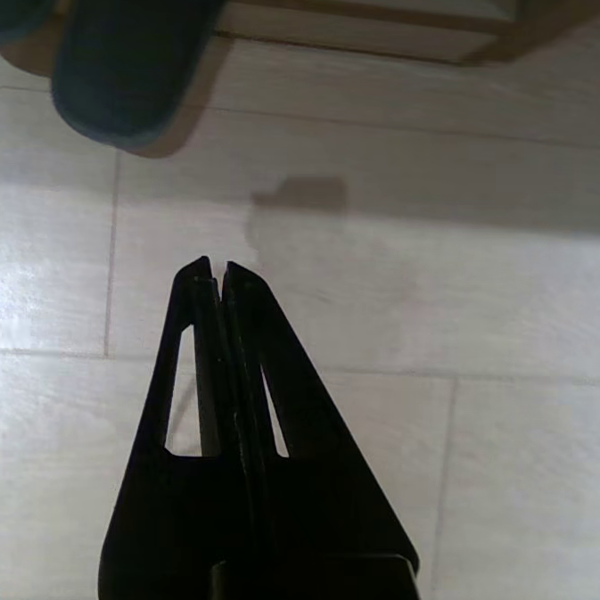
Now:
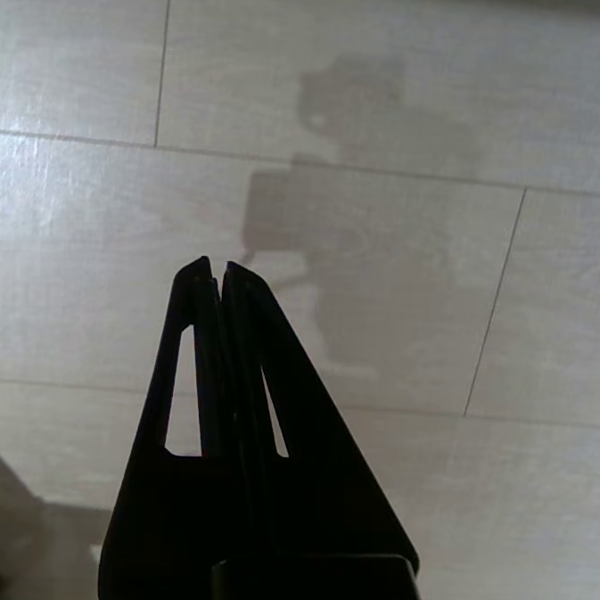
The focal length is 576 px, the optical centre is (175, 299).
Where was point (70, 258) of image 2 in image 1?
[24, 467]
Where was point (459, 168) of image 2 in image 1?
[393, 361]
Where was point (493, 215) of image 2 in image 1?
[430, 403]
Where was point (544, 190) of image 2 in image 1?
[472, 377]
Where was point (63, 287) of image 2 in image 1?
[16, 497]
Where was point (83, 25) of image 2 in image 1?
[35, 250]
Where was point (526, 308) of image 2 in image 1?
[474, 489]
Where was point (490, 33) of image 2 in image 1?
[404, 244]
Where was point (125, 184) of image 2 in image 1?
[77, 393]
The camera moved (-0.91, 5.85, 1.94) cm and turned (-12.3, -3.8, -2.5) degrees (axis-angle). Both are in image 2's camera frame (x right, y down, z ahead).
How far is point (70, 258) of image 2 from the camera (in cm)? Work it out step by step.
Same point in image 1: (24, 467)
Lens distortion: small
With the camera's turn undone = (24, 467) rotated by (12.3, 3.8, 2.5) degrees = (65, 332)
Disparity in y = 332 - 258 = 74 px
Pixels from centre = 332 - 299 = 33 px
Depth = (focal length * move down - pixels from centre * move ahead) / disparity = (576 * 5.85 - 33 * 1.94) / 74 = (3369.6 - 64.02) / 74 = 3305.58 / 74 = 44.7 cm
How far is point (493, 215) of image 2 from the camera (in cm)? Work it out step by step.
Same point in image 1: (430, 403)
Lens distortion: small
With the camera's turn undone = (430, 403) rotated by (12.3, 3.8, 2.5) degrees = (470, 292)
Disparity in y = 292 - 215 = 77 px
Pixels from centre = 292 - 299 = -7 px
Depth = (focal length * move down - pixels from centre * move ahead) / disparity = (576 * 5.85 - (-7) * 1.94) / 77 = (3369.6 - (-13.58)) / 77 = 3383.18 / 77 = 43.9 cm
